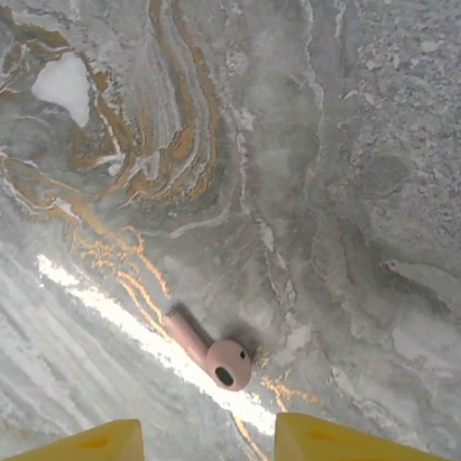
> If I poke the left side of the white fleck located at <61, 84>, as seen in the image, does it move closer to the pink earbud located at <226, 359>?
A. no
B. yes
B. yes
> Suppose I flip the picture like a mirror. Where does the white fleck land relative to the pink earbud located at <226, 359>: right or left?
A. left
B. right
B. right
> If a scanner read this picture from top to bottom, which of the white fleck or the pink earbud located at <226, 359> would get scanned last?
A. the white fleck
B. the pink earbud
B. the pink earbud
